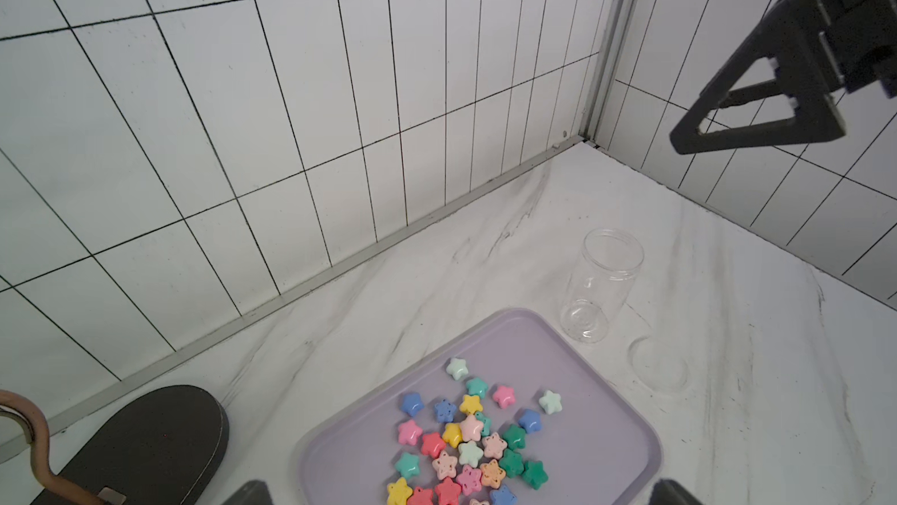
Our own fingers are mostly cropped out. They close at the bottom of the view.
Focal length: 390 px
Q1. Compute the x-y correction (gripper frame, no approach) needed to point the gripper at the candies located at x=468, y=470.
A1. right by 0.015 m and down by 0.213 m

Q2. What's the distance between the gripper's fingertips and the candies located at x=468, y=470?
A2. 0.276 m

